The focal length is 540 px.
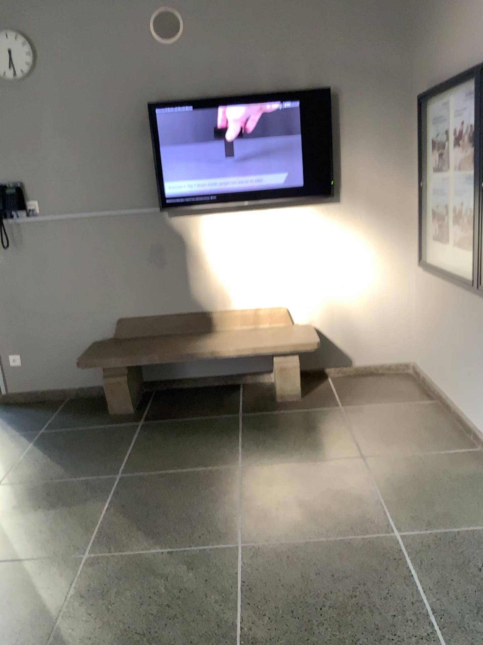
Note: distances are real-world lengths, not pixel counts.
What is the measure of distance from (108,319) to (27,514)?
5.77 ft

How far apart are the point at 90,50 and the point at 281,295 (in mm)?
2174

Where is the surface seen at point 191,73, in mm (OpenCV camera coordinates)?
(-355, -1711, 3746)

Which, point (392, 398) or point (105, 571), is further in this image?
point (392, 398)

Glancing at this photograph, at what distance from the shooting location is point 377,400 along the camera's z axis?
3725 millimetres

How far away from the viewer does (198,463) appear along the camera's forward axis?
310 centimetres

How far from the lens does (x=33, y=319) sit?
4199 millimetres

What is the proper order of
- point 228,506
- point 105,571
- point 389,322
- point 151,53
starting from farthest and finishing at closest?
point 389,322 > point 151,53 > point 228,506 > point 105,571

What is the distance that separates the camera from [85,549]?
95.6 inches

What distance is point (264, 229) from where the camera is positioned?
402 cm

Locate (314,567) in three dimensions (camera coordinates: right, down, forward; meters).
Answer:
(0.29, 1.00, 2.20)

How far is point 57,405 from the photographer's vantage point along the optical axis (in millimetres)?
4156

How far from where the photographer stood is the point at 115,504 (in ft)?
9.05

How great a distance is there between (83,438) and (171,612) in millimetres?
1724

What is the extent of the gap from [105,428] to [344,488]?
1.74 metres

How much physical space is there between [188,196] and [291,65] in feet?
3.74

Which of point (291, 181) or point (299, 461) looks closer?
point (299, 461)

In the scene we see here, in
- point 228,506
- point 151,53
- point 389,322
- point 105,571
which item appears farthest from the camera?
point 389,322

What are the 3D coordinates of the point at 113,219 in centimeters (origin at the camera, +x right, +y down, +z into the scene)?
(-96, -75, 402)

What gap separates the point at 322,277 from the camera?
13.5ft

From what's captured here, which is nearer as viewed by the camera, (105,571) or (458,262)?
(105,571)

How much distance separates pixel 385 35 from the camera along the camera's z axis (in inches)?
144

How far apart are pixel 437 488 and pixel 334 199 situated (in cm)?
216
